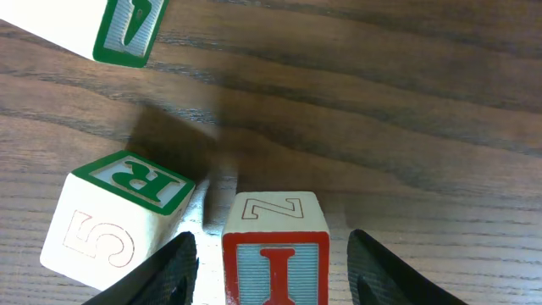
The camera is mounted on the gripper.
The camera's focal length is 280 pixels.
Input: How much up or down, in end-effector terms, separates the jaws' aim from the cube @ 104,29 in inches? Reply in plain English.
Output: That's 2.8 inches up, gripper frame.
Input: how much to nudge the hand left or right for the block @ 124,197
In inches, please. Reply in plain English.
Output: Estimate: 1.5 inches to the left.
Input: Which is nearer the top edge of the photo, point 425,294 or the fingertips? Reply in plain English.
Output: The fingertips are closer to the top edge than point 425,294.
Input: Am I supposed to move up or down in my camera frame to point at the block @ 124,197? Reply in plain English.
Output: The gripper should go up.
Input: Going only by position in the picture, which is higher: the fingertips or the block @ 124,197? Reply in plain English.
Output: In the picture, the block @ 124,197 appears higher than the fingertips.
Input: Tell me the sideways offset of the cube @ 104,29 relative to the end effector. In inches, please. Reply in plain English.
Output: 1.6 inches to the left, roughly.
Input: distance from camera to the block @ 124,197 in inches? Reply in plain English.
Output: It's roughly 2.9 inches from the lens.
